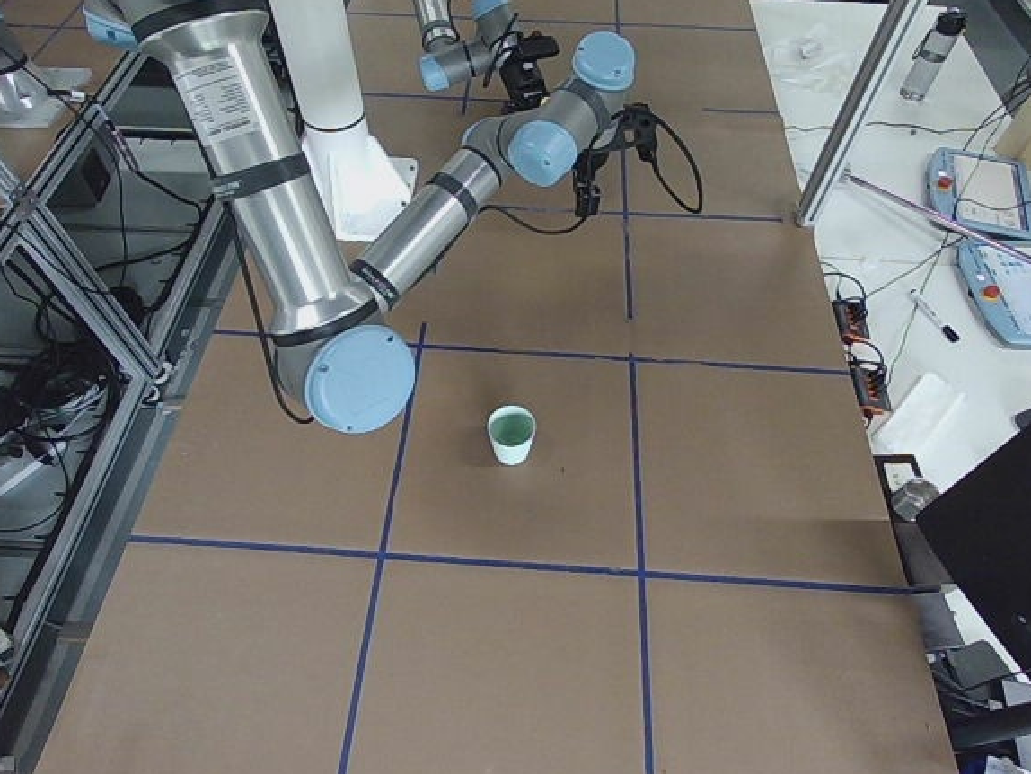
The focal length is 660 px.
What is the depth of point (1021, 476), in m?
0.793
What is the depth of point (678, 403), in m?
1.183
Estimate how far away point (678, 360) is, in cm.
123.7
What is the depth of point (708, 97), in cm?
172.1
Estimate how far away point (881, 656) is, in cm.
93.7
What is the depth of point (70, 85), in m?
1.756
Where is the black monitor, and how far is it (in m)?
(1004, 539), 0.839 m
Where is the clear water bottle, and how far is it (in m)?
(936, 45), 1.814 m
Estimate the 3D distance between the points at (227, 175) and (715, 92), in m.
1.487
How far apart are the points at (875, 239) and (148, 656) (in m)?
1.679
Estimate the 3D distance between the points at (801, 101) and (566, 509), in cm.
148.5
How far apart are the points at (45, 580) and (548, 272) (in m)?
1.520
